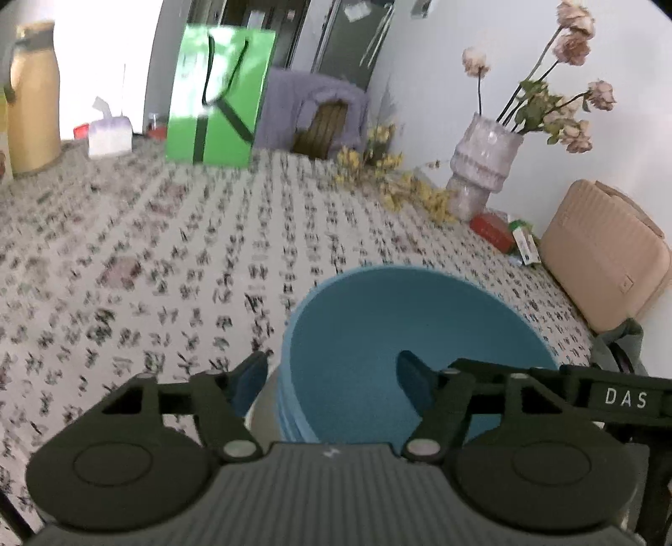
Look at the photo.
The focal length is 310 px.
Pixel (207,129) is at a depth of 533 mm.
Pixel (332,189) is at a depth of 624 mm.
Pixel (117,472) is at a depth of 43 mm.
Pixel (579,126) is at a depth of 443 mm.
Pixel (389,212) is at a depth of 609 mm.
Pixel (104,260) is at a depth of 302 mm.
